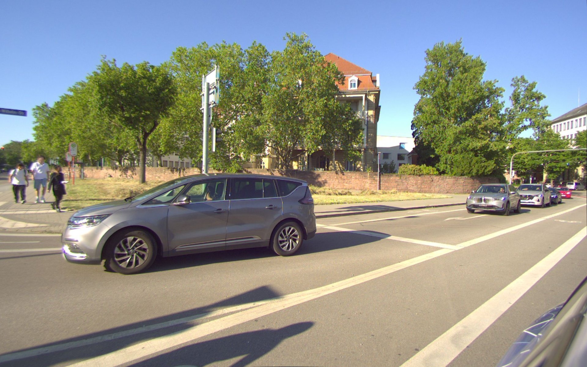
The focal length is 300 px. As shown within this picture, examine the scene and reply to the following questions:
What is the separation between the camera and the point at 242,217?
19.0ft

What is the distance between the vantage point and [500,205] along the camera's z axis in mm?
15106

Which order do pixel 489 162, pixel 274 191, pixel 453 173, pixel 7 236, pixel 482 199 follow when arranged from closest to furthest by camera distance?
pixel 274 191 < pixel 7 236 < pixel 482 199 < pixel 489 162 < pixel 453 173

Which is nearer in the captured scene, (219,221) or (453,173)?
(219,221)

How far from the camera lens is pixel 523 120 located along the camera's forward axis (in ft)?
127

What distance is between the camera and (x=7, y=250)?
6180 millimetres

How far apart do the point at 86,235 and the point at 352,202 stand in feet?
50.4

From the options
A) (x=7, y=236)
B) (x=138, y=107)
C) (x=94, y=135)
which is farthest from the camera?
(x=94, y=135)

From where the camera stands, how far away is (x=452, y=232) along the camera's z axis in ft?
30.5

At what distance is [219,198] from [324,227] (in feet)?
16.5

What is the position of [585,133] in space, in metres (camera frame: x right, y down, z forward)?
(64.43, -9.80, 66.15)

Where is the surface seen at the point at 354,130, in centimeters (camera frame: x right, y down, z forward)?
(881, -653, 4141)

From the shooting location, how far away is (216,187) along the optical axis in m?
5.94

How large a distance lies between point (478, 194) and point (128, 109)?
2401 cm

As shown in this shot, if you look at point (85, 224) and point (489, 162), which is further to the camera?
point (489, 162)

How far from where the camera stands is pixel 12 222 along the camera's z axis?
899 centimetres

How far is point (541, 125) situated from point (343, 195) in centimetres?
3335

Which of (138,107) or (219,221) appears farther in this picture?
(138,107)

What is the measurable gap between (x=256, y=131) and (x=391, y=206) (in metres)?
21.8

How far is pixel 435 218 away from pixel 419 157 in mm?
63743

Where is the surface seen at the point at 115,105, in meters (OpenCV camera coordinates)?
(-14.05, -5.80, 24.48)

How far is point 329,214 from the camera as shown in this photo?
1337cm

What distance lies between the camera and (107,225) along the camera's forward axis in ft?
15.6
